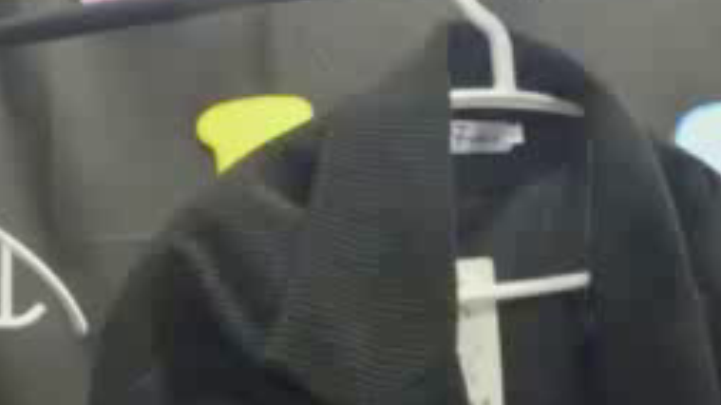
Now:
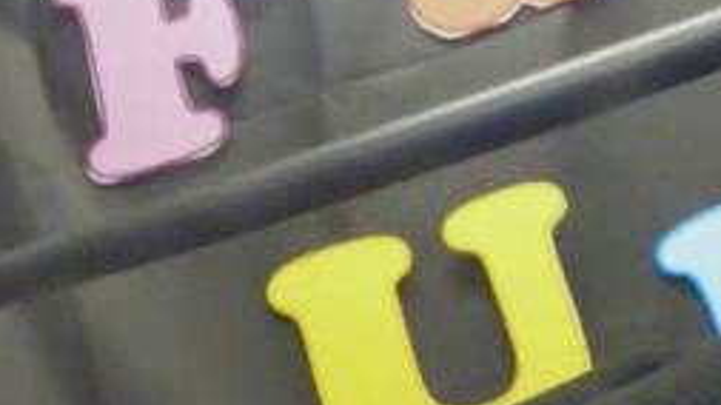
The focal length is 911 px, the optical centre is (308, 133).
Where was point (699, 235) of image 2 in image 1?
hidden
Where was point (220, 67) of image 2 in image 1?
out of view
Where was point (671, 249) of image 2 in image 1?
hidden
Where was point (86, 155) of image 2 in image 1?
out of view
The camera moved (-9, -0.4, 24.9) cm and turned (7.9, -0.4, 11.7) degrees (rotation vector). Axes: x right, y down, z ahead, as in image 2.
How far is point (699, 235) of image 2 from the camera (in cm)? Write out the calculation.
Same point in image 1: hidden, so can't triangulate
Depth ≈ 87.0 cm
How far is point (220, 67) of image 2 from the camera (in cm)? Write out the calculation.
Same point in image 1: out of view, so can't triangulate
Depth ≈ 107.9 cm
